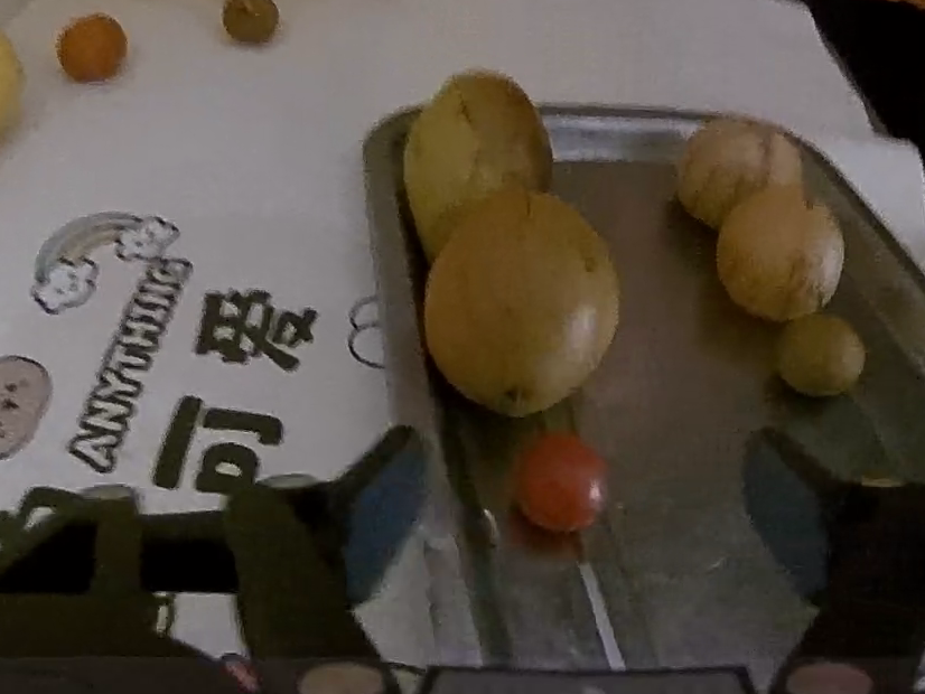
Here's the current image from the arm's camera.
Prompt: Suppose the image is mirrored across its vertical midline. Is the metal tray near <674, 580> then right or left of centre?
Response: Left

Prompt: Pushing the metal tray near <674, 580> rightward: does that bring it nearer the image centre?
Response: No

